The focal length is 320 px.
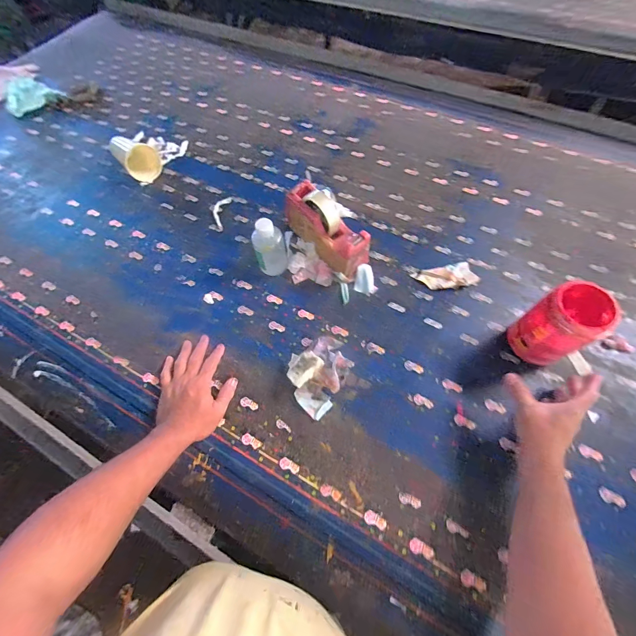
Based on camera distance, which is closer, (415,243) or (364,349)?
(364,349)

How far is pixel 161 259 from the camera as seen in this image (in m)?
0.73

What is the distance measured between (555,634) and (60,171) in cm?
135.7

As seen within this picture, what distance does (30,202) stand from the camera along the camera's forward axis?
2.801ft

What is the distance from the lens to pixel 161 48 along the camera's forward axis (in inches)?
47.90

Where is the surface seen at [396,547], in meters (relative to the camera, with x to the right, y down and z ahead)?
(0.115, 0.338, 0.469)

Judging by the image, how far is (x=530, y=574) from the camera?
0.37 meters

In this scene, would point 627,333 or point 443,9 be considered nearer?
point 627,333

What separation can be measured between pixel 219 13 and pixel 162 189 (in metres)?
1.75

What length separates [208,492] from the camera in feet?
1.70

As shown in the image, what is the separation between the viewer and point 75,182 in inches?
34.54

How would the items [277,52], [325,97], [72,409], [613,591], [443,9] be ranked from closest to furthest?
[613,591], [72,409], [325,97], [443,9], [277,52]

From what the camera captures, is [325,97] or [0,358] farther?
[325,97]

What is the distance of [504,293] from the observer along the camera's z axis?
66.4 cm

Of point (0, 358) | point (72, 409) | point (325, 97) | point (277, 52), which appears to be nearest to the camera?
point (72, 409)

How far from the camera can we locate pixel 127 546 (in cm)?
48.2

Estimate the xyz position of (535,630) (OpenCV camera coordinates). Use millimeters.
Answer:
(230, 330, 336)

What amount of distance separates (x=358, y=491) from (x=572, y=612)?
266 mm

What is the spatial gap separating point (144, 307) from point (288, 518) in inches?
19.38

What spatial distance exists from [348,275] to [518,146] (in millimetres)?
650

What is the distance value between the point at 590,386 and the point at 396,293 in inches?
13.64

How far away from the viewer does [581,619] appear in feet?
1.07

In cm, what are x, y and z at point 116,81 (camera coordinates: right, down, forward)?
(-70.3, -82.5, 111.2)
